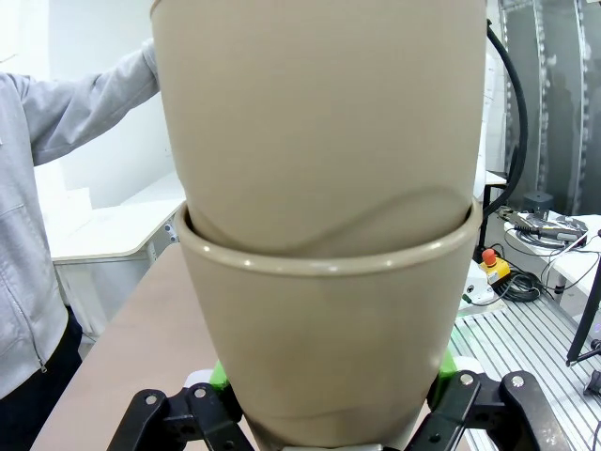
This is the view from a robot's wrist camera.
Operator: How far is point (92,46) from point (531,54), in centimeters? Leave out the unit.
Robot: 402.0
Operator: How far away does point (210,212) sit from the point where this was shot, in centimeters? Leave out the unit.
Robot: 7.0
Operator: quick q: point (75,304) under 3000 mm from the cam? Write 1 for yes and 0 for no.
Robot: 1
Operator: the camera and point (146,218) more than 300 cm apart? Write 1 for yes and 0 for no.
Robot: 0
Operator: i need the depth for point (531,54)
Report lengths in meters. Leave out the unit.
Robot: 2.696
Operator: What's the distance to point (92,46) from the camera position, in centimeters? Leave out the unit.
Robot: 171.6
